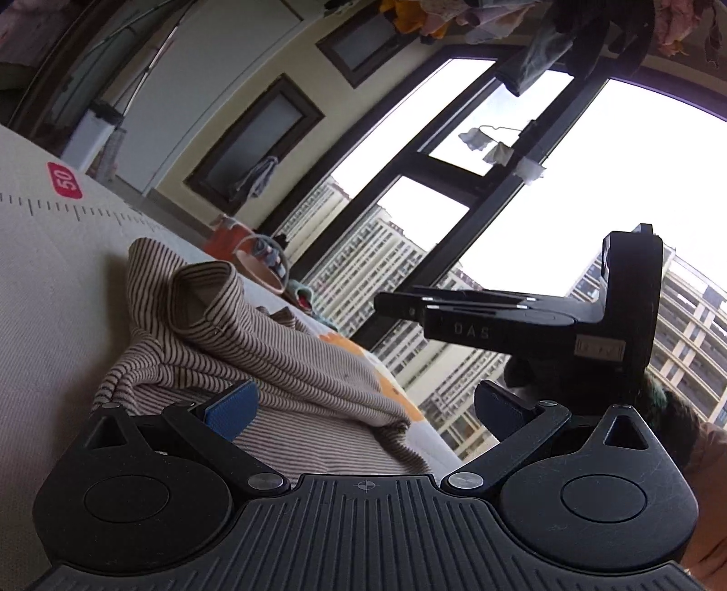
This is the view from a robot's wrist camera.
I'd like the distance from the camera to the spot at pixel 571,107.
roughly 116.3 cm
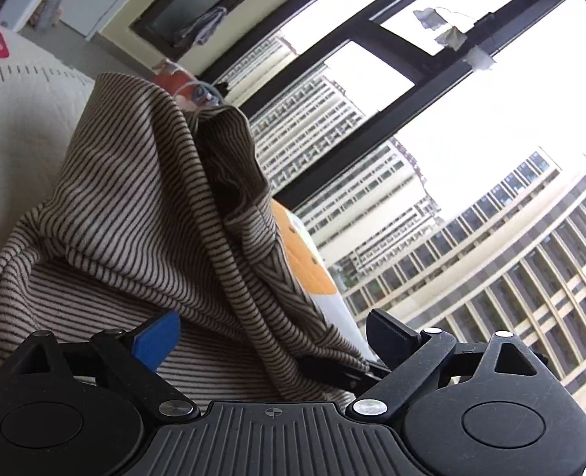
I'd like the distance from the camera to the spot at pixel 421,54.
roughly 117.6 cm
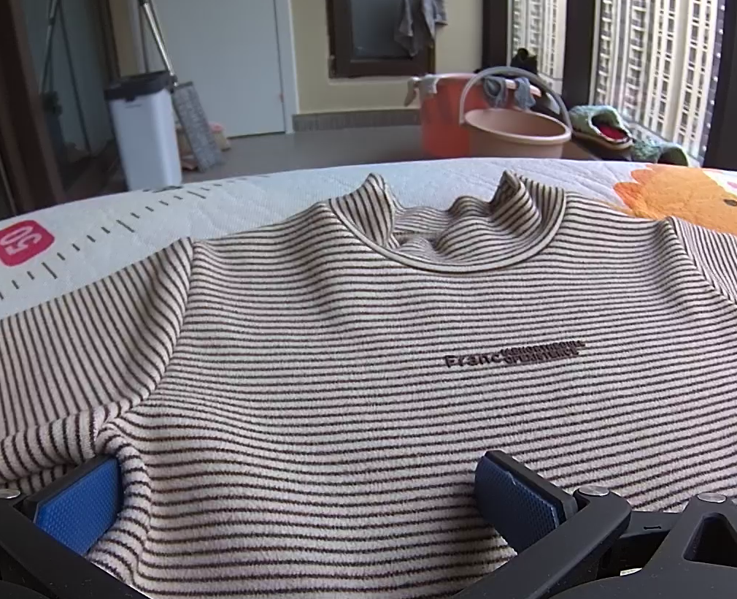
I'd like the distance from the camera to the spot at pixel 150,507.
roughly 13.4 cm
